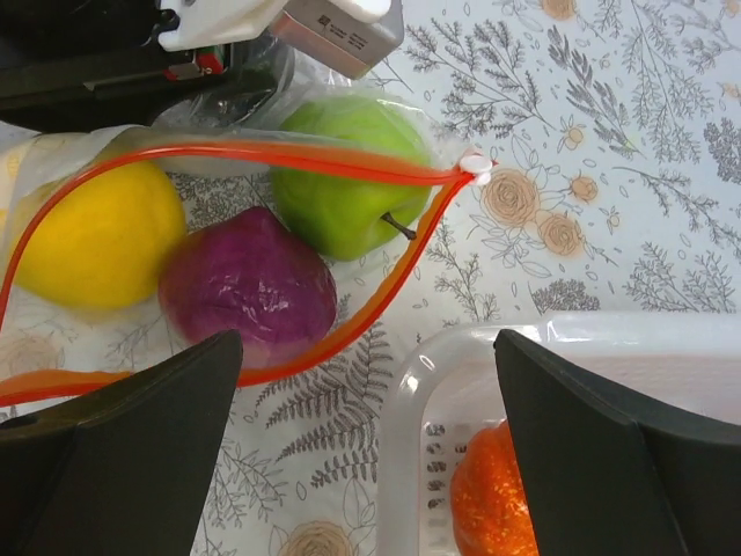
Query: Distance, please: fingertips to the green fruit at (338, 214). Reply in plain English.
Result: From the fingertips, the distance to the green fruit at (338, 214) comes to 3.0 in.
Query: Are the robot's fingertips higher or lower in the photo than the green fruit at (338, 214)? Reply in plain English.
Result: In the photo, the robot's fingertips appear lower than the green fruit at (338, 214).
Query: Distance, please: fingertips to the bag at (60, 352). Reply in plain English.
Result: From the fingertips, the distance to the bag at (60, 352) comes to 6.8 in.
